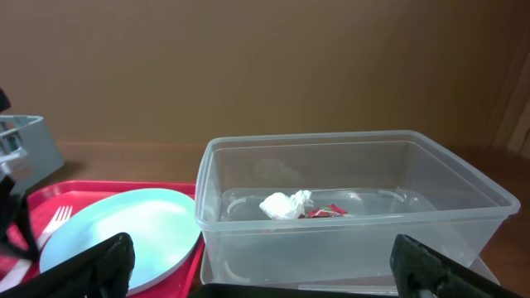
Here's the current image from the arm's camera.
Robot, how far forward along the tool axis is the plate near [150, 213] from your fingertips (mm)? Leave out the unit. 239
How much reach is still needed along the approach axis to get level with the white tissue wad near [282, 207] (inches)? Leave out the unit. 8.9
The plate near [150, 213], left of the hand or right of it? left
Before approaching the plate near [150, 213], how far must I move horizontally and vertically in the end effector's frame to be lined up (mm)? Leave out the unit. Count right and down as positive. -164, 176
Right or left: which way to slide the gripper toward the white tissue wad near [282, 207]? right
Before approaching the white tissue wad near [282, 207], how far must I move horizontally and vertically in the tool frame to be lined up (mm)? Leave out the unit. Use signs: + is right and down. 26, 152
